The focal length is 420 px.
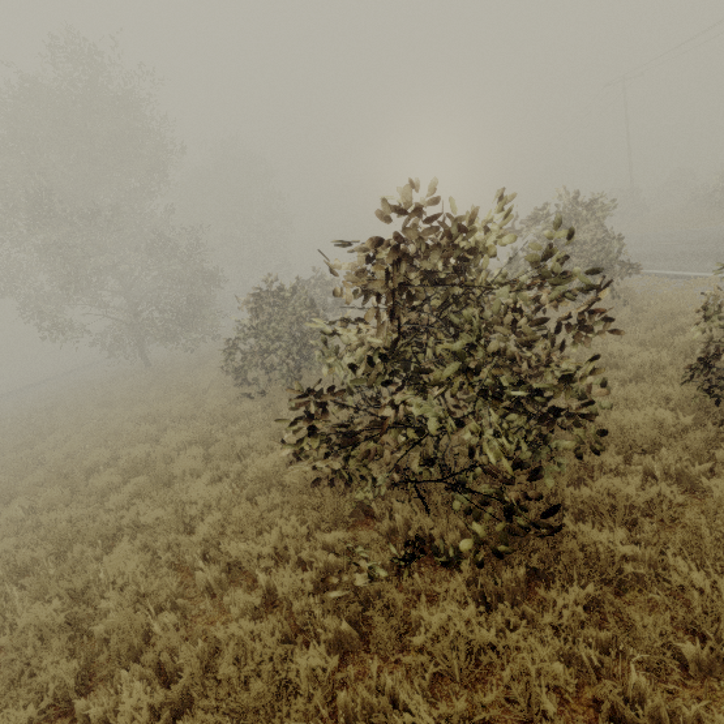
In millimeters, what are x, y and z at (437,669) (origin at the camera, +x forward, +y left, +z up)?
(3454, -616, -2530)

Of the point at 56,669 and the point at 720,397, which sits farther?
the point at 720,397

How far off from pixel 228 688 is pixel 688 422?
585 cm

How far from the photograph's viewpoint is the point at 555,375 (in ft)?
15.6

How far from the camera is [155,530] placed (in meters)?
6.83

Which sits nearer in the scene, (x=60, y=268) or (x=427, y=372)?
(x=427, y=372)

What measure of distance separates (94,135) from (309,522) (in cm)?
2510

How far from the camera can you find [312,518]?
5.76 metres

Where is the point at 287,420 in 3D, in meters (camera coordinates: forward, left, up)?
(4.24, 0.77, -0.60)

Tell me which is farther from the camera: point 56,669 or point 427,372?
point 56,669

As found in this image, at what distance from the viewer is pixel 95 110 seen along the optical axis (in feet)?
70.2

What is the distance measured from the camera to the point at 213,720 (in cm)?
332

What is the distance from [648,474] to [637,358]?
367 cm

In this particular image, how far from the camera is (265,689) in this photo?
3282 millimetres

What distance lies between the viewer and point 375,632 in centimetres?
386

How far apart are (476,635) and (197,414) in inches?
440

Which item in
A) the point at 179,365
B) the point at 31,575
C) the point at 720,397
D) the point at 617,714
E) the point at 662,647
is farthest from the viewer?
the point at 179,365

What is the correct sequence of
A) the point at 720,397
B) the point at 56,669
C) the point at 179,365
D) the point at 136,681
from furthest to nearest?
the point at 179,365, the point at 720,397, the point at 56,669, the point at 136,681

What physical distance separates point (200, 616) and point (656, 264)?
733 inches

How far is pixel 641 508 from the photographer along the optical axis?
177 inches
